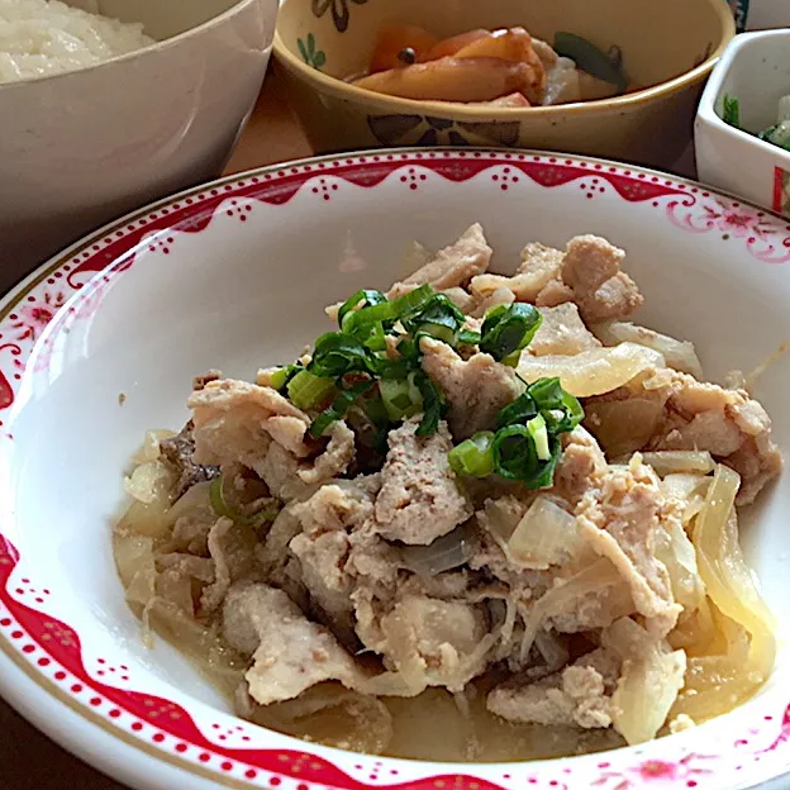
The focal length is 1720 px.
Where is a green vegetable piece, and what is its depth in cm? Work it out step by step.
Location: (590, 58)
Opposite edges: (555, 34), (626, 82)
Apparent size = √((626 - 555)² + (82 - 34)²) = 86 px
Actual size ≈ 2.6 cm
Depth = focal length · actual size / apparent size = 1720 · 2.6 / 86 = 52.0 cm
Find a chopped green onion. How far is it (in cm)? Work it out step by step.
Location: (232, 512)
Opposite edges: (210, 495), (275, 519)
Apparent size = √((275 - 210)² + (519 - 495)²) = 69 px
Actual size ≈ 1.5 cm
Depth = focal length · actual size / apparent size = 1720 · 1.5 / 69 = 37.4 cm
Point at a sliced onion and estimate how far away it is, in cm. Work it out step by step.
Location: (729, 607)
Opposite edges: (722, 465), (732, 703)
Apparent size = √((732 - 722)² + (703 - 465)²) = 238 px
Actual size ≈ 4.8 cm
Depth = focal length · actual size / apparent size = 1720 · 4.8 / 238 = 34.7 cm
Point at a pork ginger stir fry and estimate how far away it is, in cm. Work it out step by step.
Location: (463, 519)
Opposite edges: (114, 539), (752, 499)
Apparent size = √((752 - 114)² + (539 - 499)²) = 639 px
Actual size ≈ 12.9 cm
Depth = focal length · actual size / apparent size = 1720 · 12.9 / 639 = 34.7 cm
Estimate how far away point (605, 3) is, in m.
0.524
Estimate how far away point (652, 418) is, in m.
0.378
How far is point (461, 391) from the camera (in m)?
0.353
